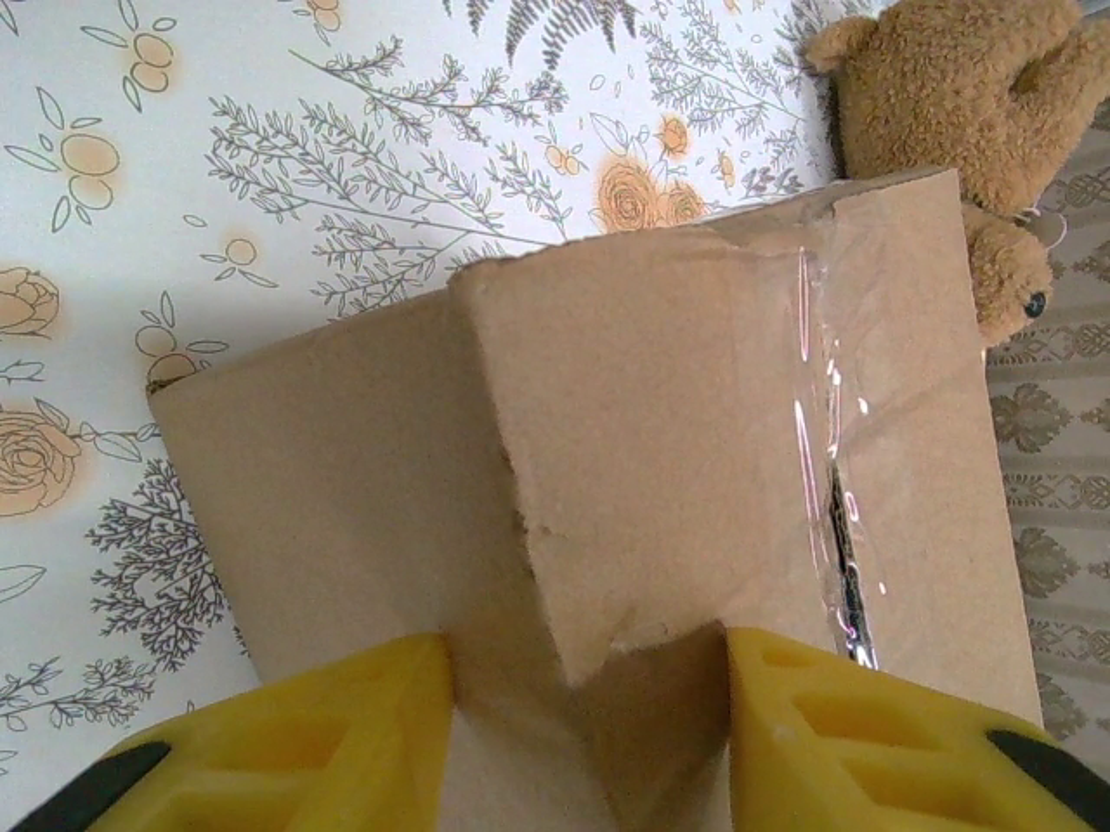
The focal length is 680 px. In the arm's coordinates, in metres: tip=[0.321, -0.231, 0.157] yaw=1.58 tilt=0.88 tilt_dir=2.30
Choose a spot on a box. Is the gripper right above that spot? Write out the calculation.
Box: at (659, 434)
Going straight down, the gripper lands at: (573, 664)
Gap right in the image ≈ -0.001 m
Gap up in the image ≈ 0.032 m
Image right, in the arm's axes = (cos(yaw), sin(yaw)) = (cos(1.58), sin(1.58)) = (-0.009, 1.000)
Image up, in the arm's axes = (-sin(yaw), cos(yaw)) = (-1.000, -0.009)
Move = gap right × image right + gap up × image up = -0.001 × (-0.009, 1.000) + 0.032 × (-1.000, -0.009) = (-0.032, -0.001) m
Target = tip + move = (0.321, -0.231) + (-0.032, -0.001) = (0.289, -0.232) m
Distance to move = √((-0.032)² + (-0.001)²) = 0.032 m
Lined up (within 0.02 m)? 0.032 ≥ 0.02, so no
